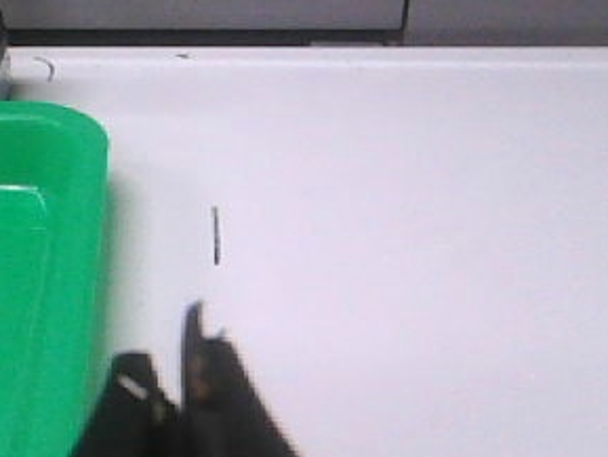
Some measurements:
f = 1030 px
What's the z-distance of the spot at pixel [493, 405] from the camera?
Answer: In camera coordinates, the spot at pixel [493, 405] has a depth of 345 millimetres.
Report the depth value at the spot at pixel [142, 283].
Answer: The spot at pixel [142, 283] lies at roughly 379 millimetres from the camera.
From where this photo was taken, how far away is the spot at pixel [423, 209]?
Answer: The estimated depth of the spot at pixel [423, 209] from the camera is 429 millimetres.
